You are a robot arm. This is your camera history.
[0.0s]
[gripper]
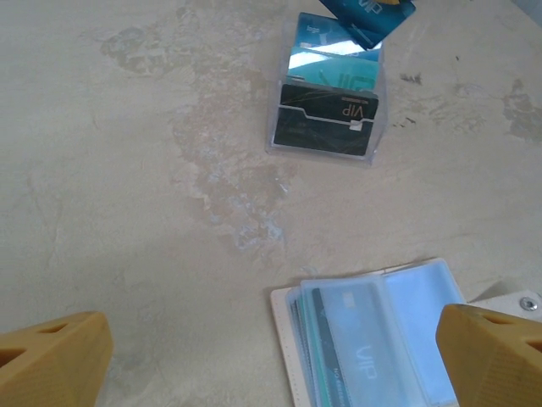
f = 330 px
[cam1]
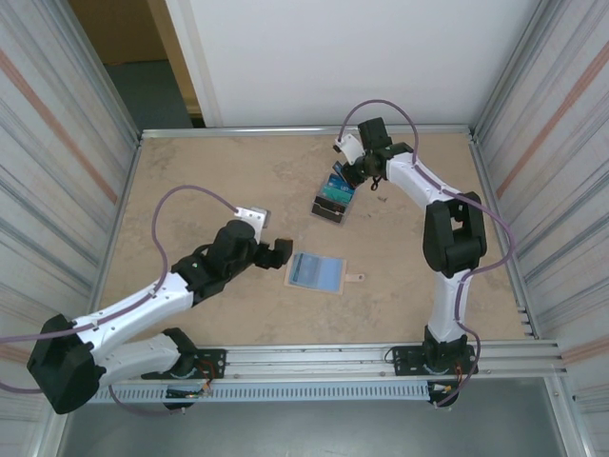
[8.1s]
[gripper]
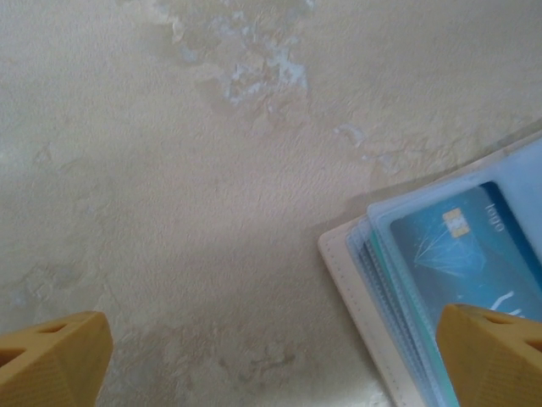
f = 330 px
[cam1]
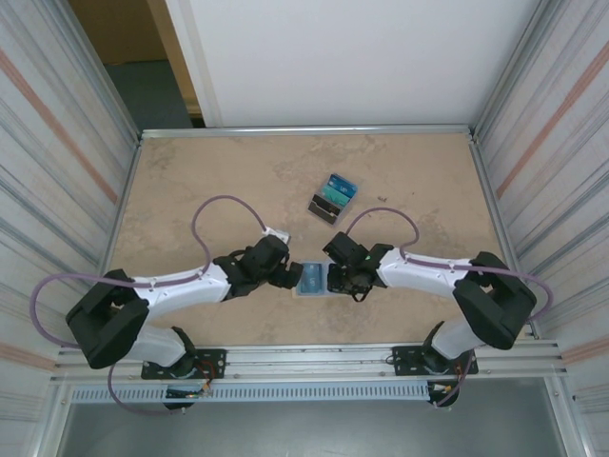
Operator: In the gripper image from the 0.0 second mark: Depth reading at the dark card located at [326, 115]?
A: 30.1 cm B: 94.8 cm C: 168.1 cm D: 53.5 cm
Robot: A
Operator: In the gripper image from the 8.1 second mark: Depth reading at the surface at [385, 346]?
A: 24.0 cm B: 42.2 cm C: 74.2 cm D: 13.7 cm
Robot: D
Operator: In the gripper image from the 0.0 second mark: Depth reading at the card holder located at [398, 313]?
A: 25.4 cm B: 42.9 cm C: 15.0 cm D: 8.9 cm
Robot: A
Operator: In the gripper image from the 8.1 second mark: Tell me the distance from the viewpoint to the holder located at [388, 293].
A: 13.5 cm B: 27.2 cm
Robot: A
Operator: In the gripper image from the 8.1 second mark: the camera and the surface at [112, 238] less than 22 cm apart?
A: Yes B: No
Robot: A
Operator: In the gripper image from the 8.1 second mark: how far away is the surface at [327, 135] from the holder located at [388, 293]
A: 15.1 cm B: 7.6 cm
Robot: B
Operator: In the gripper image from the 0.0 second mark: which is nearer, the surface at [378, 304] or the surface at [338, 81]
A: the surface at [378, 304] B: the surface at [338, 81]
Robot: A
